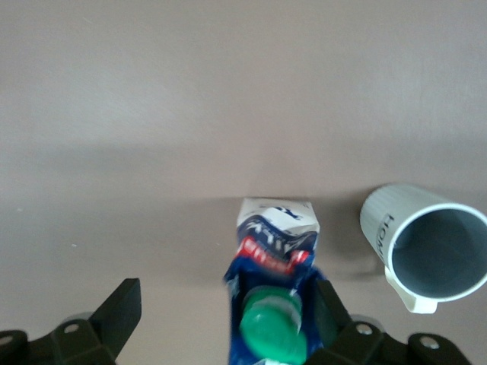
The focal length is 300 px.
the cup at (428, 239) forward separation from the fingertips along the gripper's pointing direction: 14 centimetres
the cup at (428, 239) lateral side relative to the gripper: right
